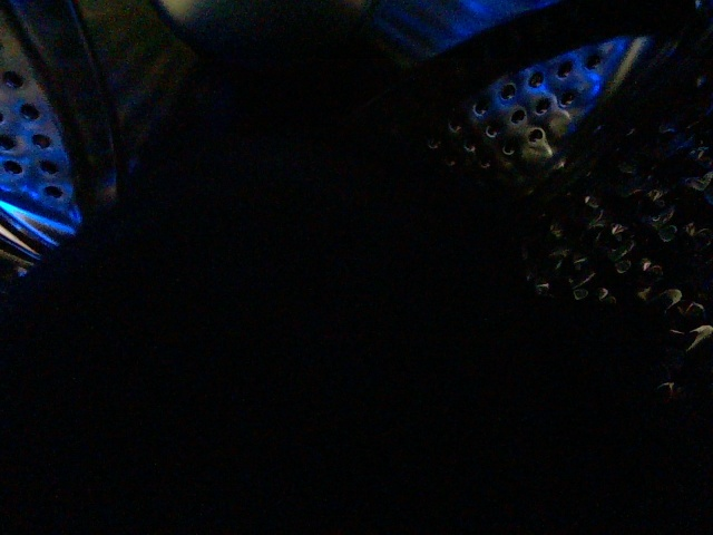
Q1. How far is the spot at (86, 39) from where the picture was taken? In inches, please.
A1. Approximately 7.9 in.

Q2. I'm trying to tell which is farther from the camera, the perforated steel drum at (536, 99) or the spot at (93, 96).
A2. The perforated steel drum at (536, 99) is further.

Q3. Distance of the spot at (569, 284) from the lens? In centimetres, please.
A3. 30.2 cm, roughly.

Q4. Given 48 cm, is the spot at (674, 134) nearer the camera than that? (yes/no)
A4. Yes.

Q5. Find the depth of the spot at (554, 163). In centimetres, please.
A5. Roughly 31.5 cm from the viewpoint.

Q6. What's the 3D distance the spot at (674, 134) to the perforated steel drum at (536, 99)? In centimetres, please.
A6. Roughly 8.6 cm.

